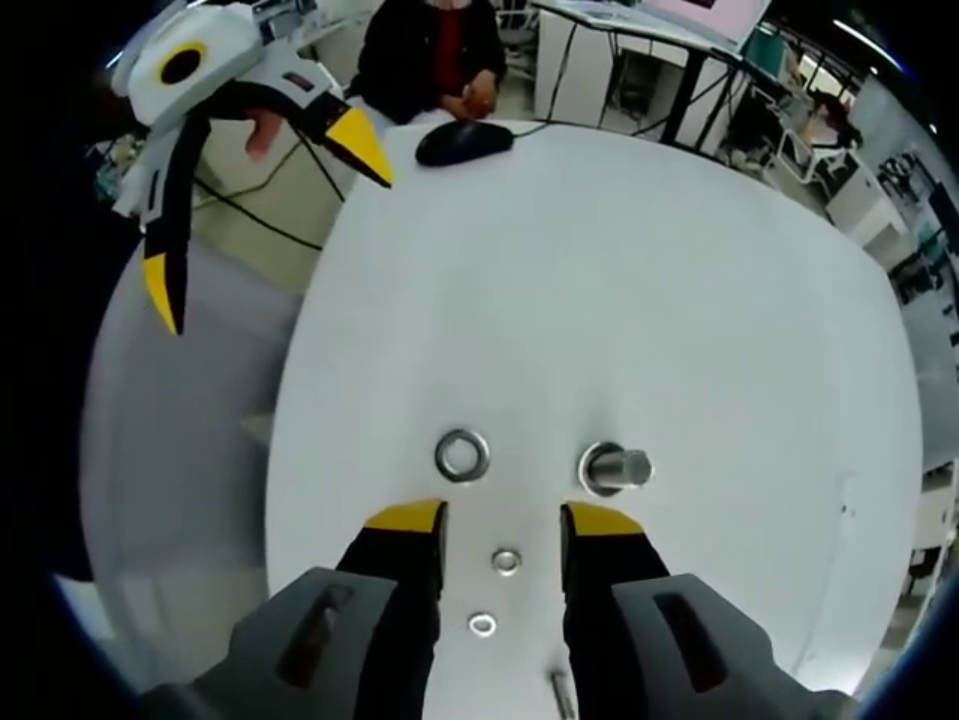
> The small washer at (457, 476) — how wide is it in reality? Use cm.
~3.5 cm.
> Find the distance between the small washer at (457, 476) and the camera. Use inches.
~7.7 in.
